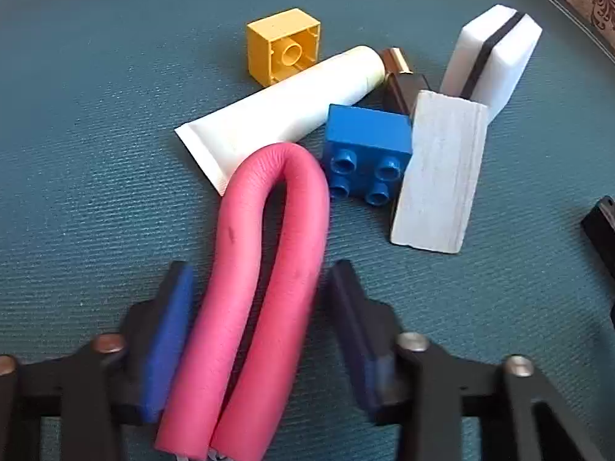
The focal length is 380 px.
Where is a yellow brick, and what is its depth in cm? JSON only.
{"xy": [283, 44], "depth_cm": 17.1}
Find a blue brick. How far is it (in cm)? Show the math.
Position in the image: (368, 149)
Edge pixels: (323, 150), (407, 163)
Size in pixels = √((407 - 323)² + (163 - 150)²) = 85 px
Actual size ≈ 3.0 cm
Distance = focal length × actual size / size in pixels = 380 × 3.0 / 85 = 13.4 cm
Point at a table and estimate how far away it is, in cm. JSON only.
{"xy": [52, 100], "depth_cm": 19.6}
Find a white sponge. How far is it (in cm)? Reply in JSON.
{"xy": [494, 60], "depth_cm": 13.2}
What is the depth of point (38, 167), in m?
0.163
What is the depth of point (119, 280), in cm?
12.7
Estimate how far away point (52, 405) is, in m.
0.061
